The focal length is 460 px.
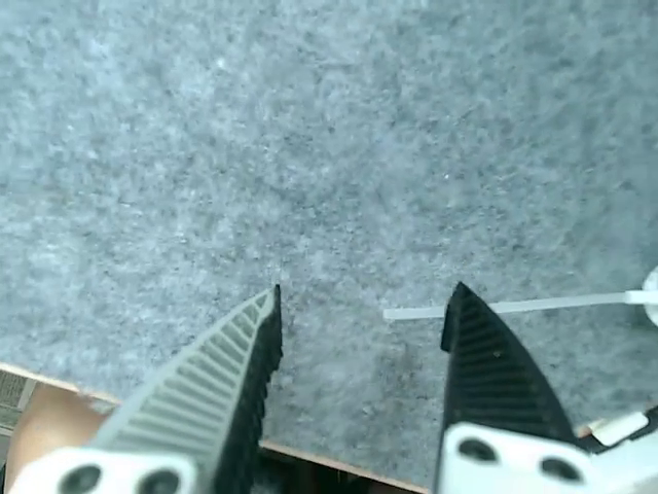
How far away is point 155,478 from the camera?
0.07m

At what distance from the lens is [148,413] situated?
0.287ft

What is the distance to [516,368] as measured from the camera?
9.5 centimetres

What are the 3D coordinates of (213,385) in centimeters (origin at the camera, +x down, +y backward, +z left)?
(2.7, -9.4, 2.3)

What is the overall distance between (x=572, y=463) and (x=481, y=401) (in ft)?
0.06

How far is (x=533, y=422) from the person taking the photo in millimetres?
83

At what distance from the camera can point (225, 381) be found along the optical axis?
9.5 cm

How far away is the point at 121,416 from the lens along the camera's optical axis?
8.7 centimetres

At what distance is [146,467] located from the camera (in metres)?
0.07

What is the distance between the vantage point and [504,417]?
3.32 inches

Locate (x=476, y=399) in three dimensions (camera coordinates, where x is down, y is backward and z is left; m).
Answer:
(0.028, -0.089, -0.028)
